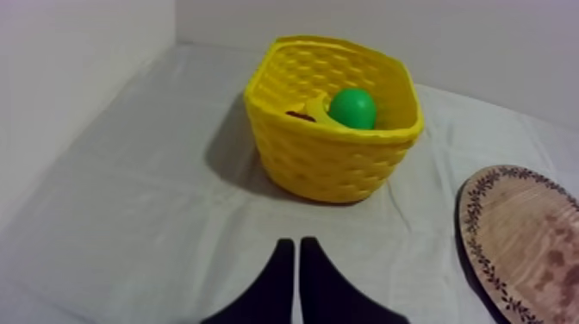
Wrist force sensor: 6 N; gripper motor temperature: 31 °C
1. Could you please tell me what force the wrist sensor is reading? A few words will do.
It reads 6 N.
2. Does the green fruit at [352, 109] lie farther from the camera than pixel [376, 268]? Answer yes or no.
yes
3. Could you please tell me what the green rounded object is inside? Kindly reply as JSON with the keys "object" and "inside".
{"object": "green rounded object", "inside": "yellow basket"}
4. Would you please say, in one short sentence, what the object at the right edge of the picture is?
It is a round, flat brown plate or board with a dark leafy border.
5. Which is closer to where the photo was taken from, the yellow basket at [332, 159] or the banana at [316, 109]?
the yellow basket
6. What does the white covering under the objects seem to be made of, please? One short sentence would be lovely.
It seems to be made of cloth.
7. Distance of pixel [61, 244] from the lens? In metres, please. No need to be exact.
about 0.30 metres
